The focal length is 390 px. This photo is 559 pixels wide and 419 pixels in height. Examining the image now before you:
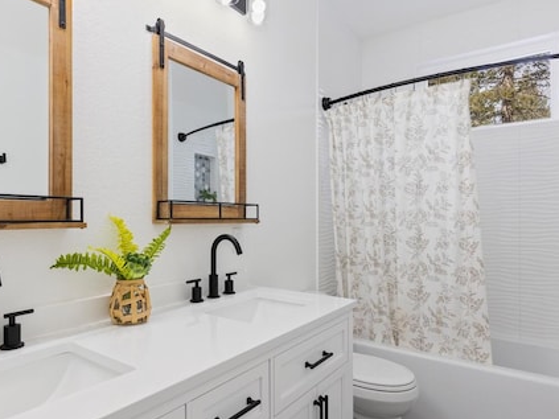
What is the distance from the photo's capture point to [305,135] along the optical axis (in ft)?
7.92

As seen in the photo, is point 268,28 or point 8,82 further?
point 268,28

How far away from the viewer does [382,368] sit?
79.5 inches

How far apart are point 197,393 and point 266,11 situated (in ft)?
6.15

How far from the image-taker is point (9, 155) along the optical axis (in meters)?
0.99

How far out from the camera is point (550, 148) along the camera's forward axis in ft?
8.83

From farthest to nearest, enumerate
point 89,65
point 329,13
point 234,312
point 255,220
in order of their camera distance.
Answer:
point 329,13, point 255,220, point 234,312, point 89,65

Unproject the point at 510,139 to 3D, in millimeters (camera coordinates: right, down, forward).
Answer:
(1520, -463, 2820)

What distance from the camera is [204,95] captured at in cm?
162

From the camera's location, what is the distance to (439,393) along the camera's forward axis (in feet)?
7.13

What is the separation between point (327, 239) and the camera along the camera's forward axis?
263 cm

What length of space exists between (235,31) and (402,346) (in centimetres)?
194

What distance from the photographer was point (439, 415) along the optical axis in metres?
2.17

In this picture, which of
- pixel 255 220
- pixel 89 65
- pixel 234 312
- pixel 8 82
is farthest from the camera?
pixel 255 220

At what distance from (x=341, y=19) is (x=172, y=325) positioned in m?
2.57

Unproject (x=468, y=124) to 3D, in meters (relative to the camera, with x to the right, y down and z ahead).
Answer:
(0.98, -0.44, 2.20)

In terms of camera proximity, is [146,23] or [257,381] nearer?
[257,381]

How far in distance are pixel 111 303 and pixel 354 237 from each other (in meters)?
1.68

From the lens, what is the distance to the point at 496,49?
292 cm

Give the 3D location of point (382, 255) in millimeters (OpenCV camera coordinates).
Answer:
(601, 279, 2422)

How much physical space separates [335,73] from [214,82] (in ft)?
4.51

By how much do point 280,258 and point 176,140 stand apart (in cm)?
94

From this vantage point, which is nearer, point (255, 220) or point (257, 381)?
point (257, 381)
